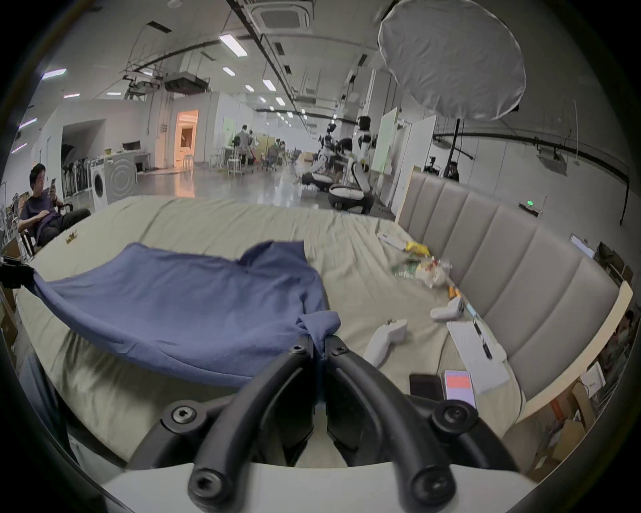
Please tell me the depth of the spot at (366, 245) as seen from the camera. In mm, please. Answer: Close to 740 mm.
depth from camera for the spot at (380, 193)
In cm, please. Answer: I'd say 408.8 cm.
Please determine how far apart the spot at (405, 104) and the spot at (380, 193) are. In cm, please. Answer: Roughly 373.1 cm.
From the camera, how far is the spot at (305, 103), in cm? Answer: It's 571.7 cm away.
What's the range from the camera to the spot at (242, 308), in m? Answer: 0.370 m, roughly.
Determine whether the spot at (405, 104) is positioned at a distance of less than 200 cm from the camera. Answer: No.
